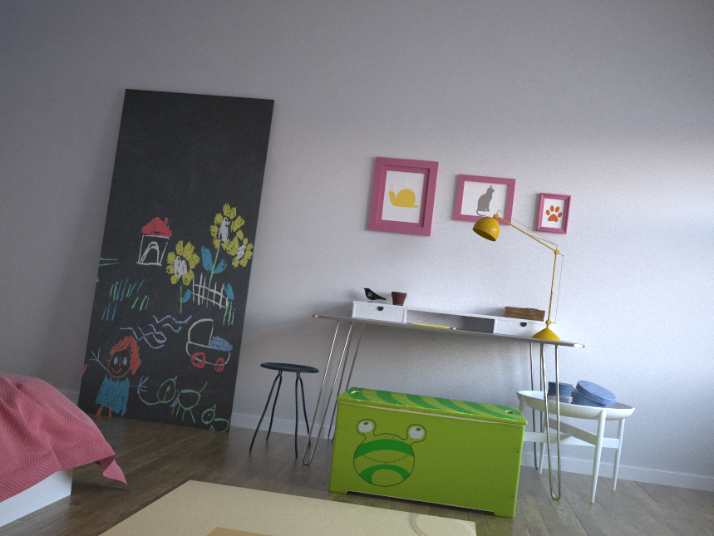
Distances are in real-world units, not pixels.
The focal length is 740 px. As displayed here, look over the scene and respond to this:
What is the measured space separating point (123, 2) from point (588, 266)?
3301mm

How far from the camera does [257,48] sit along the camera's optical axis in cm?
463

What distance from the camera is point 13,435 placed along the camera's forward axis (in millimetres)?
2237

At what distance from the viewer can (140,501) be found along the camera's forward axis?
2692 millimetres

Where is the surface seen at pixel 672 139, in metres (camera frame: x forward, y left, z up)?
(4.27, -1.79, 0.73)

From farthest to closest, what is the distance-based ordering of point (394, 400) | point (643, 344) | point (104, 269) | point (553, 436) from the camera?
1. point (104, 269)
2. point (643, 344)
3. point (553, 436)
4. point (394, 400)

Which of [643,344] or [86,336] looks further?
[86,336]

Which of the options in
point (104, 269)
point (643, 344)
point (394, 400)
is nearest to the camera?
point (394, 400)

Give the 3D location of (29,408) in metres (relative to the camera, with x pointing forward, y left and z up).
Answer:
(2.33, 1.05, -0.45)

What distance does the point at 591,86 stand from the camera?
14.3ft

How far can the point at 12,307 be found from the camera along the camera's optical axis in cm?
473

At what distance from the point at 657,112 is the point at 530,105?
712mm

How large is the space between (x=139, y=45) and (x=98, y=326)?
5.84ft

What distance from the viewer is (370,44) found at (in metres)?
4.54

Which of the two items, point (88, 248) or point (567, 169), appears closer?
point (567, 169)

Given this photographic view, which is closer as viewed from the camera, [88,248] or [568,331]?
[568,331]

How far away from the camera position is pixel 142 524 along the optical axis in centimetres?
241

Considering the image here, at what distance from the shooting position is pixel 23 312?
4.72 meters

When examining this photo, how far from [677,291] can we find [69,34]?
159 inches

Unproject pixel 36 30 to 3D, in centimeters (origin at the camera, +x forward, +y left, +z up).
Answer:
(483, 206, 152)

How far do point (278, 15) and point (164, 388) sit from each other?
2370 millimetres

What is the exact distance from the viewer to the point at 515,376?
4.28 m

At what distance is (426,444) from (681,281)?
2.02m
